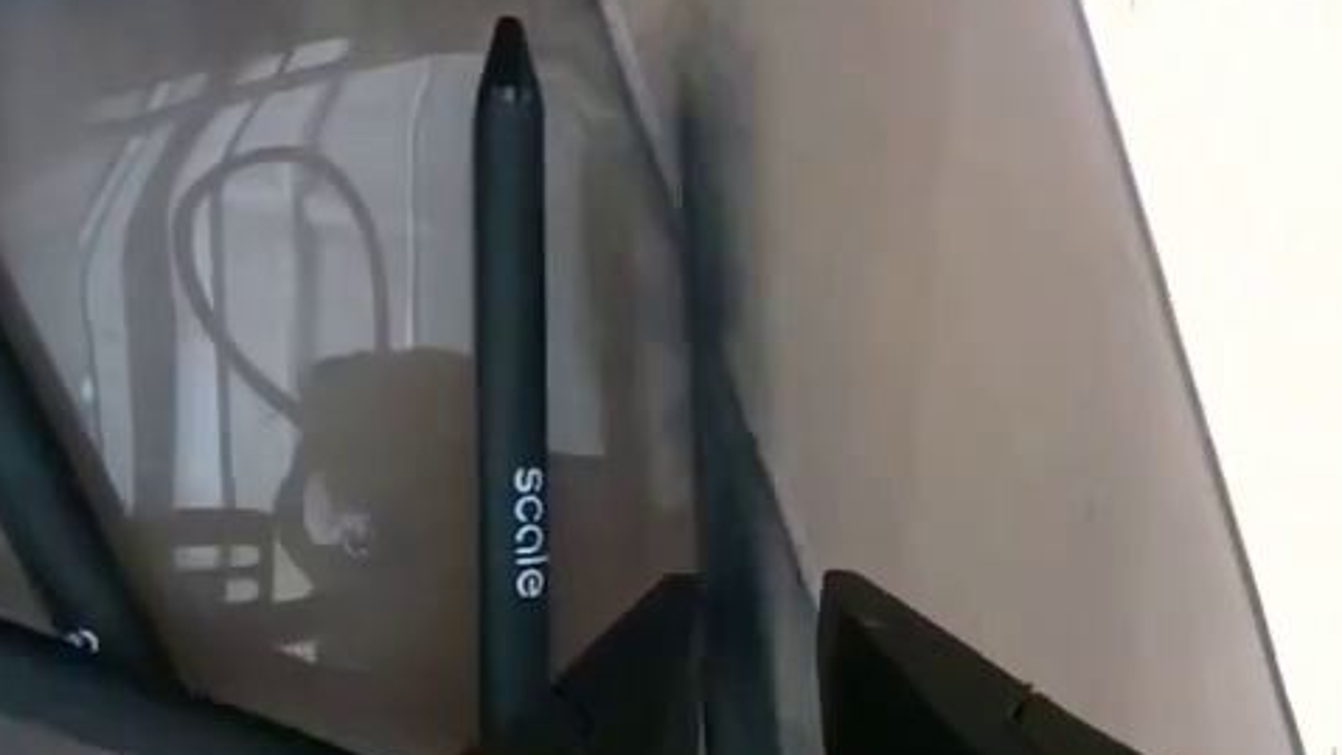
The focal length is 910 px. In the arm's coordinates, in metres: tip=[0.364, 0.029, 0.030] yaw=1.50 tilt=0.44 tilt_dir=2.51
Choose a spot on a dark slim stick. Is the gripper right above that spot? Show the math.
Dark slim stick: at (725, 540)
Where the gripper would land: (677, 577)
Offset right in the image: about 0.009 m
Offset up in the image: about 0.006 m
Image right, in the arm's axes = (cos(yaw), sin(yaw)) = (cos(1.50), sin(1.50)) = (0.071, 0.997)
Image up, in the arm's axes = (-sin(yaw), cos(yaw)) = (-0.997, 0.071)
Move = offset right * image right + offset up * image up = 0.009 * (0.071, 0.997) + 0.006 * (-0.997, 0.071) = (-0.005, 0.009) m
Target = tip + move = (0.364, 0.029) + (-0.005, 0.009) = (0.359, 0.038) m
Length of the move = sqrt((-0.005)^2 + 0.009^2) = 0.010 m
Lined up (within 0.02 m)? 0.010 < 0.02, so yes
